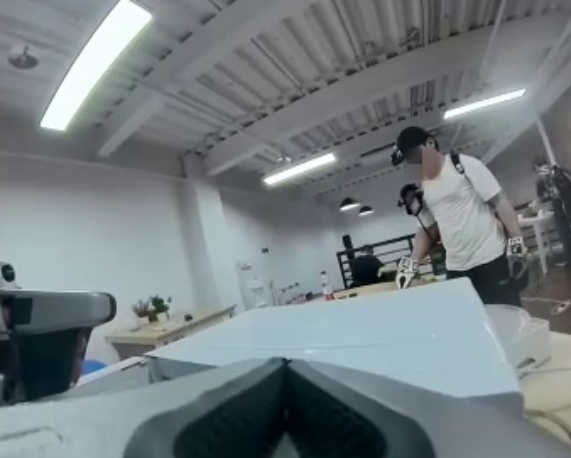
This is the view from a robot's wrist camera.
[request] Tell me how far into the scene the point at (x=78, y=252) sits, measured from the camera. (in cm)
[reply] Looking through the camera, the point at (x=78, y=252) is about 209 centimeters away.
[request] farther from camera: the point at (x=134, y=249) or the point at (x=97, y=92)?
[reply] Between the point at (x=97, y=92) and the point at (x=134, y=249), the one that lies farther from the camera is the point at (x=134, y=249).
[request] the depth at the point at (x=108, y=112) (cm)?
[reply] Relative to the camera, the point at (x=108, y=112) sits at a depth of 223 centimeters.
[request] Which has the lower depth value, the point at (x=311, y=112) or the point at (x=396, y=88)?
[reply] Comparing how far the point at (x=311, y=112) and the point at (x=396, y=88) are from the camera, the nearer is the point at (x=396, y=88).
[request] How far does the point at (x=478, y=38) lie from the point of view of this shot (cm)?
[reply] The distance between the lens and the point at (x=478, y=38) is 194 centimeters.
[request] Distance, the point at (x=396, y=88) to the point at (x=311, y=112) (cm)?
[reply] The vector from the point at (x=396, y=88) to the point at (x=311, y=112) has a length of 99 centimeters.
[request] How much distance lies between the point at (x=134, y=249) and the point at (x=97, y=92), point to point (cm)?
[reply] Between the point at (x=134, y=249) and the point at (x=97, y=92), the distance is 167 centimeters.
